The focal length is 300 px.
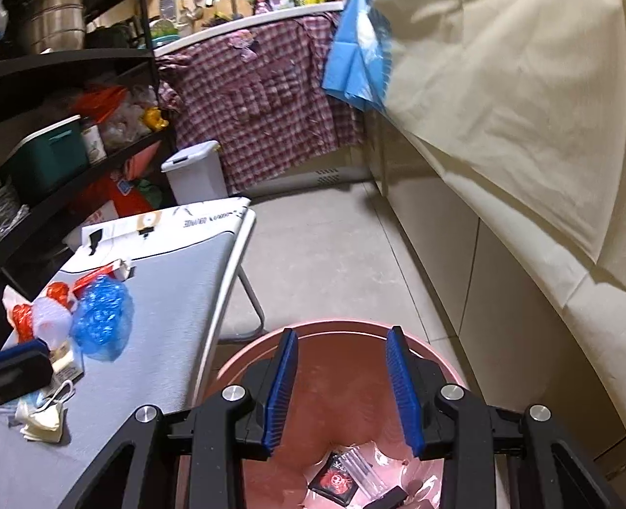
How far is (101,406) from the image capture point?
0.217 metres

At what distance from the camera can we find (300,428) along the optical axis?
0.376m

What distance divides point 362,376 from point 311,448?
0.178m

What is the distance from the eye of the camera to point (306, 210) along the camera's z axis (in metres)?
1.206

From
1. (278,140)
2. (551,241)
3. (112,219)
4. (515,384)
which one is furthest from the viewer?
(278,140)

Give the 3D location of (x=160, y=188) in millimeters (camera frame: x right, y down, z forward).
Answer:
(-667, -287, 1168)

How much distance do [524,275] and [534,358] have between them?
8.4 cm

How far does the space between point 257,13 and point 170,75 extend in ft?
2.288

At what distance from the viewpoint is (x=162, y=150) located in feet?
3.689

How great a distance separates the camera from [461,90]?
21.1cm

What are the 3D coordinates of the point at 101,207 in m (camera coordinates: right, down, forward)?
(-0.661, -0.149, 0.759)

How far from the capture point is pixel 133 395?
0.224 metres

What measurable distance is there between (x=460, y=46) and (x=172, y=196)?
1.245 meters

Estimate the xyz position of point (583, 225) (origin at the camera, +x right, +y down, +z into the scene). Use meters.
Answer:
(0.131, -0.016, 0.102)

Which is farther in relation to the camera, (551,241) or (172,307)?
(172,307)

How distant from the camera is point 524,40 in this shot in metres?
0.111

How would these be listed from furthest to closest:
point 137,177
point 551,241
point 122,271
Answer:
point 137,177 > point 122,271 > point 551,241

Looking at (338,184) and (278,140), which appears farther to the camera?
(338,184)

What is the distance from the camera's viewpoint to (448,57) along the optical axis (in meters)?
0.229

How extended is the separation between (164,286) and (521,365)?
442mm

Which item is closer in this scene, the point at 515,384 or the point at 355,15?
the point at 515,384

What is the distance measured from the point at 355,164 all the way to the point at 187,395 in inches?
48.93

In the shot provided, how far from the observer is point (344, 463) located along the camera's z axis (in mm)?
401
